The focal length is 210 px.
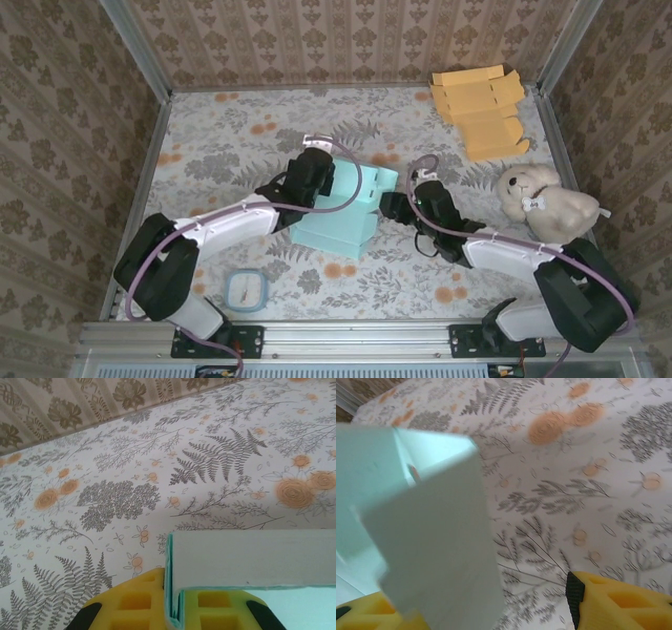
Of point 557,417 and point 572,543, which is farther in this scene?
point 557,417

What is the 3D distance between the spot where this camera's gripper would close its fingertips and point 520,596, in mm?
90

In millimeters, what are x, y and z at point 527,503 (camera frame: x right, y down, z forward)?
(22, 0, 203)

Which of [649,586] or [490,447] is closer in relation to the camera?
[649,586]

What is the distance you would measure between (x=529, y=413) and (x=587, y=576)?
219mm

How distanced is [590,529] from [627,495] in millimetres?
39

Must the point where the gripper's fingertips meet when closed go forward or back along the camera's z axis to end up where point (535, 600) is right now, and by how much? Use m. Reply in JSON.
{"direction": "forward", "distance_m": 0.072}

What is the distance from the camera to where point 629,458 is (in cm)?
17.2

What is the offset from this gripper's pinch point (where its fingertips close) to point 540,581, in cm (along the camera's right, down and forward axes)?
(2.8, 2.8, 7.5)

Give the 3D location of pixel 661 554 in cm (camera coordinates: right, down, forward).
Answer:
(10.6, 3.4, 13.7)

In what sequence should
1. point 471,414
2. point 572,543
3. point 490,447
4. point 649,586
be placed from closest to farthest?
1. point 649,586
2. point 572,543
3. point 490,447
4. point 471,414

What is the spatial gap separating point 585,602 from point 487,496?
6.76 inches

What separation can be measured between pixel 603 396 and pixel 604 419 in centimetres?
3.2

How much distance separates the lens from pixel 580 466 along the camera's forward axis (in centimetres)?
19.1

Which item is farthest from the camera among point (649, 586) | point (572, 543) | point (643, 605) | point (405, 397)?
point (405, 397)

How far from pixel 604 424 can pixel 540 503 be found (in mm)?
98

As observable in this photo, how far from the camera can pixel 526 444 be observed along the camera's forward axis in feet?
0.772

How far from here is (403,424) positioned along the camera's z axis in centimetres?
42.2

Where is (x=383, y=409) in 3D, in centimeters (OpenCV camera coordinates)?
(-31.1, -24.0, 51.6)

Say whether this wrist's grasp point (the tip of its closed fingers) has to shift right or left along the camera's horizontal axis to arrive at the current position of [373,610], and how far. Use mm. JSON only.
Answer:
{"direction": "left", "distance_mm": 42}

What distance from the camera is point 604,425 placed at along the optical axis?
0.196 metres

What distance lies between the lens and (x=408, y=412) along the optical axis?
0.430 metres

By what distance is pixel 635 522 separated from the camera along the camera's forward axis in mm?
152

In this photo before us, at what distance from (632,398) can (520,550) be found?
0.178 meters

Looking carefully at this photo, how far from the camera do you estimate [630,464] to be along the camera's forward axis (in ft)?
0.556

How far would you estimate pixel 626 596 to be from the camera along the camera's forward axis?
71 millimetres

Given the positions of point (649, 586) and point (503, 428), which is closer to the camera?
point (649, 586)
